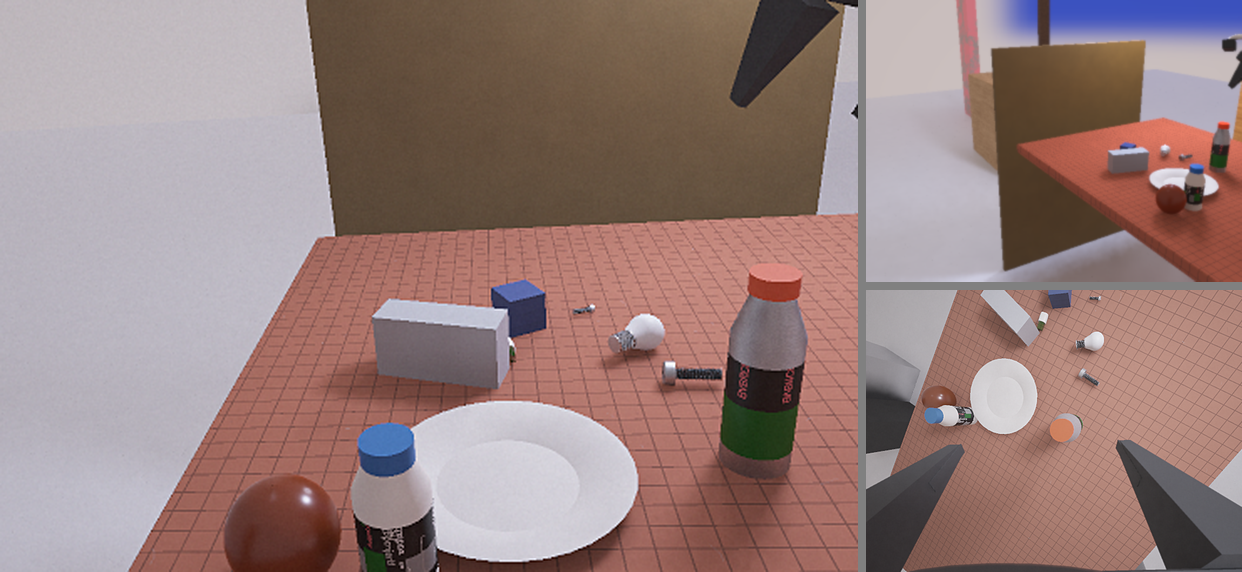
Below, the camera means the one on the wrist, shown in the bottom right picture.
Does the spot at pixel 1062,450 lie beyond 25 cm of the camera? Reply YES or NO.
YES.
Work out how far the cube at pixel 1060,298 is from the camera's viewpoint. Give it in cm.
Approximately 28.6 cm.
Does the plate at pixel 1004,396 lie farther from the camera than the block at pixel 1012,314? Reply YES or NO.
YES.
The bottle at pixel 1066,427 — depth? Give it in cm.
Approximately 19.2 cm.
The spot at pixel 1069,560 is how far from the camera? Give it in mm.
Approximately 358 mm.
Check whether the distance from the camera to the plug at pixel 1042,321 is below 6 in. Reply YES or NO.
NO.
